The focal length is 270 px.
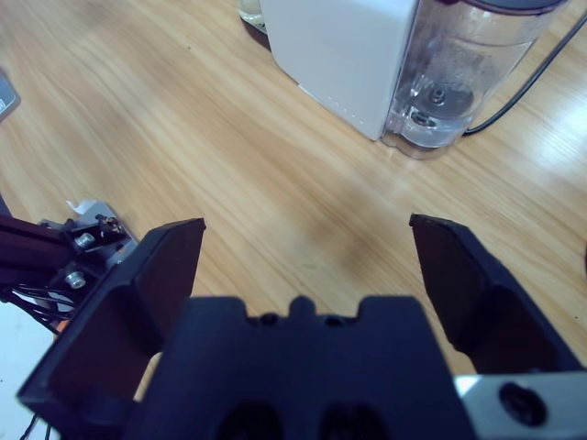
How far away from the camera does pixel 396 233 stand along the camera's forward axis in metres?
0.279

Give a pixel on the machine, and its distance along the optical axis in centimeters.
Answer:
(338,54), 24.2 centimeters

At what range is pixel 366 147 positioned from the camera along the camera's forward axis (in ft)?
1.008

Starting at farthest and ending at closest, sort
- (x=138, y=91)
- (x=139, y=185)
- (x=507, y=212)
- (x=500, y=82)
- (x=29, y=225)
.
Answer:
(x=138, y=91), (x=139, y=185), (x=507, y=212), (x=29, y=225), (x=500, y=82)

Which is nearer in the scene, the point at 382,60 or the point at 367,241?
the point at 382,60

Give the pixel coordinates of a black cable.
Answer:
(526,89)

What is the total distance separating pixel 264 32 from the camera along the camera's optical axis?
350mm

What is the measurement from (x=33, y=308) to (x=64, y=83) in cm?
33.6

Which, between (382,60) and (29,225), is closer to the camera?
(382,60)

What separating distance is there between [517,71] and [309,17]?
0.255 metres

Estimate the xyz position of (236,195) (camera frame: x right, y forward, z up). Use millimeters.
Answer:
(-74, 310, 42)

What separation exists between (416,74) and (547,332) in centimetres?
20.9

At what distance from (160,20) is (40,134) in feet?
0.777

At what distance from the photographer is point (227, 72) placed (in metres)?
0.357

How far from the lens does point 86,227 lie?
28.0cm

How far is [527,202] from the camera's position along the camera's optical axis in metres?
0.272

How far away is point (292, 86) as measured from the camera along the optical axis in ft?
1.117

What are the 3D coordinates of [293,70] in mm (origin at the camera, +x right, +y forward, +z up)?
(-10, 323, 193)

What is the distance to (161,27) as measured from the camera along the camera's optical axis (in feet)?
1.293
